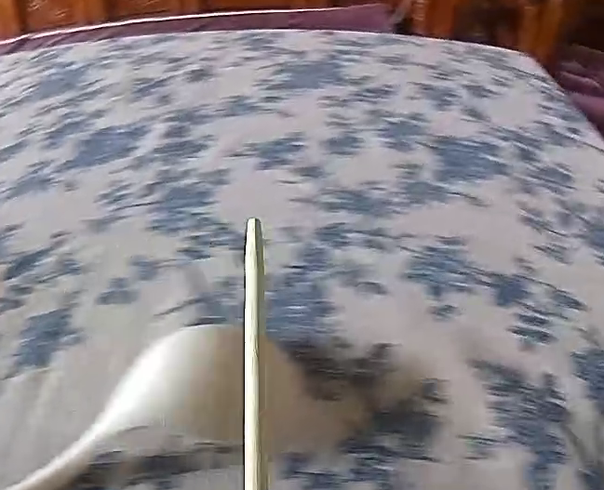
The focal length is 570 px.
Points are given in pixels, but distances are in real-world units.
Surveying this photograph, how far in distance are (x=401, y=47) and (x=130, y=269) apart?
408 millimetres

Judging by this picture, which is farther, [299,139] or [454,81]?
[454,81]

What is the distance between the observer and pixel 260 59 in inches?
20.08

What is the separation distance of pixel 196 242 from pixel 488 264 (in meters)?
0.138

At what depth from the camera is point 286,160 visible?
34.0cm

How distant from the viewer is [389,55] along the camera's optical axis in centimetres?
52.6

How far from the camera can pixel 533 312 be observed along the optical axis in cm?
23.7

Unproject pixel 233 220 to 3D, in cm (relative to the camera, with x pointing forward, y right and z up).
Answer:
(28.7, -3.4, 1.2)

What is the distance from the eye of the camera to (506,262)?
26.6 centimetres

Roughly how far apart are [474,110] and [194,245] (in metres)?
0.261

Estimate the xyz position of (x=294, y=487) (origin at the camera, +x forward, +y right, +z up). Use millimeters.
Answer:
(167, -2, -75)

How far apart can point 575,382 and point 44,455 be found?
202mm

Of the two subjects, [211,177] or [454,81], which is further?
[454,81]

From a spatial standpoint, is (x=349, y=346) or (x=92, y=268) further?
(x=92, y=268)

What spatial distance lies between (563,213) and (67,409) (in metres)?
0.275

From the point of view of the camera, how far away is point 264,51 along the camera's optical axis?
52.9 cm

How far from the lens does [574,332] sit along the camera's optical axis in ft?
0.750

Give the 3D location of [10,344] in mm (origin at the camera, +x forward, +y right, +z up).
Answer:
(217, -123, -37)

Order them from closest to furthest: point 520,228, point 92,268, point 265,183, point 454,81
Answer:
point 92,268
point 520,228
point 265,183
point 454,81

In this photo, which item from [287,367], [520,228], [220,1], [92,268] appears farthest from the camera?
[220,1]

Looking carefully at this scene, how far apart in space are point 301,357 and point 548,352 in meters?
0.102

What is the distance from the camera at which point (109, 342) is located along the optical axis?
0.218 m

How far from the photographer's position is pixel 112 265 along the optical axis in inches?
10.20
